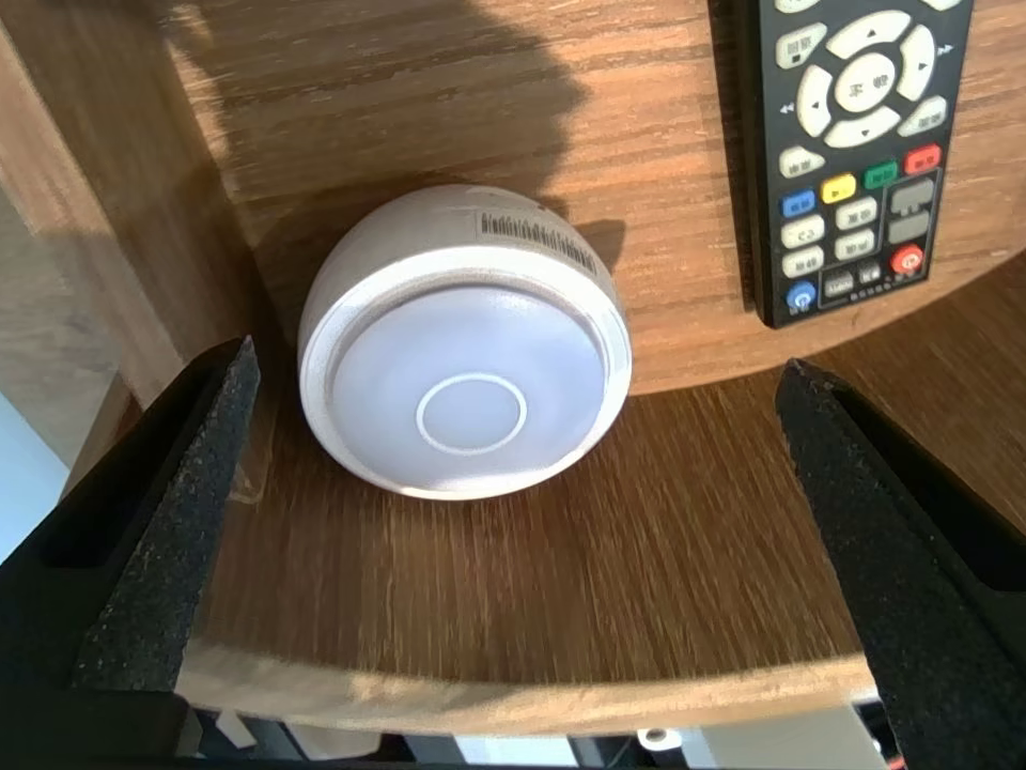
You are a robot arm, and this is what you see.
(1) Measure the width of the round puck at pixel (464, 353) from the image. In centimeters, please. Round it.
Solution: About 8 cm.
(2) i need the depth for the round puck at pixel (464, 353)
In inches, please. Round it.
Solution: Looks like 6 in.
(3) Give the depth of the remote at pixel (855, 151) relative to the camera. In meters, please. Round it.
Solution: 0.17 m or so.
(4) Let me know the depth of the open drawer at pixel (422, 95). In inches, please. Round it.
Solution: 7 in, roughly.
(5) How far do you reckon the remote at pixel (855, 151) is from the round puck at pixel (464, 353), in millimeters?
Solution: Just about 113 mm.
